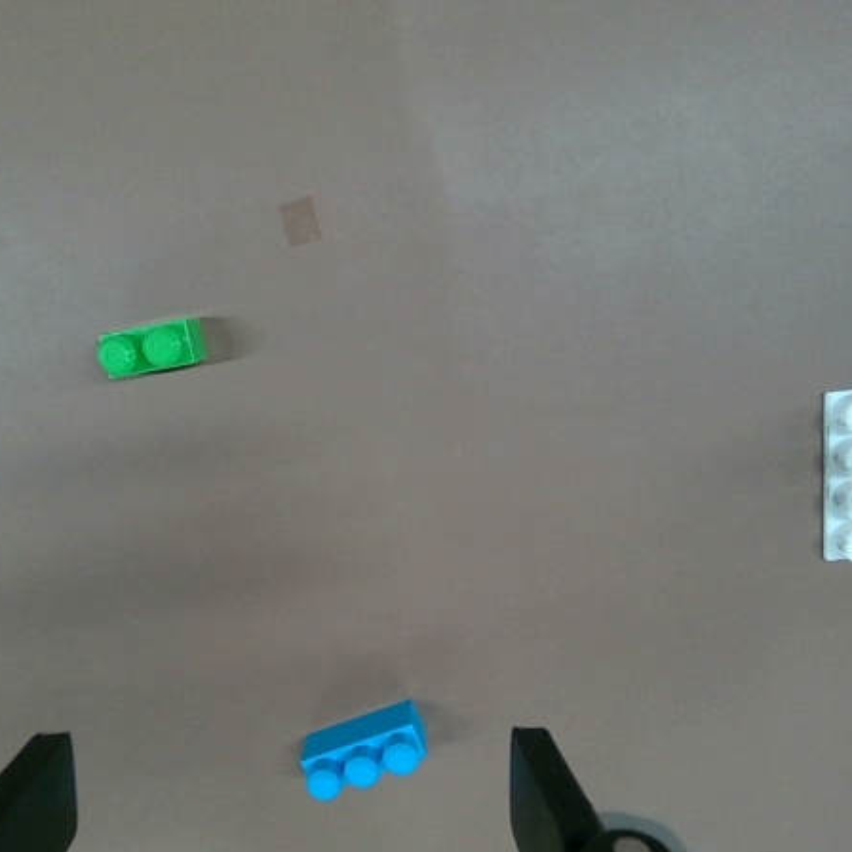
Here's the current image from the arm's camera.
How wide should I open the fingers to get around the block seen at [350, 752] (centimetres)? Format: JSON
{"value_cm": 5.3}
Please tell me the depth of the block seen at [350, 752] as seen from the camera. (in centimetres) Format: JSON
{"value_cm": 56.3}
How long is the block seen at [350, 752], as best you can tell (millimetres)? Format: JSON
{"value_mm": 98}
